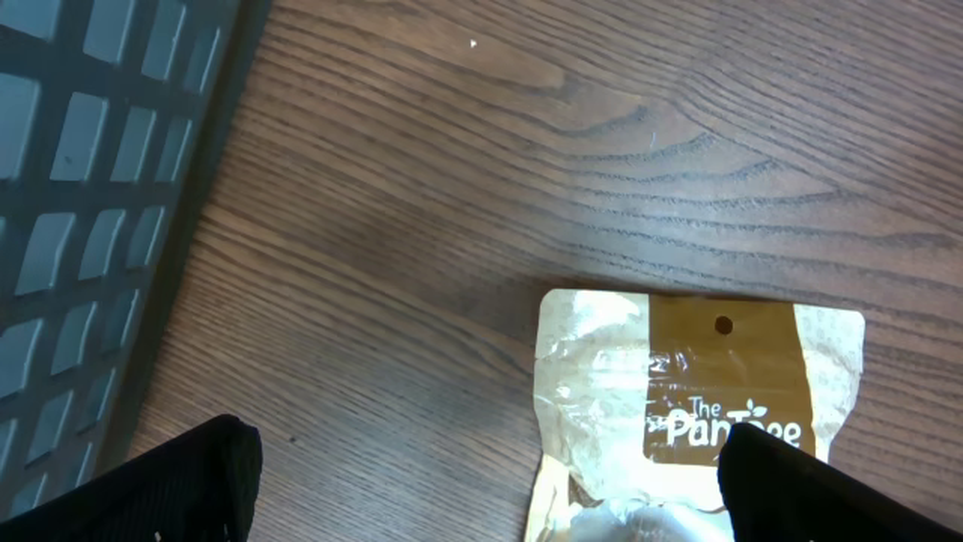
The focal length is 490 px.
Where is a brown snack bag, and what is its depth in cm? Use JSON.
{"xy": [664, 368], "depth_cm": 18.8}
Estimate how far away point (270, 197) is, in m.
0.240
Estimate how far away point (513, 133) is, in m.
0.226
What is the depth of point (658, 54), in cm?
21.7
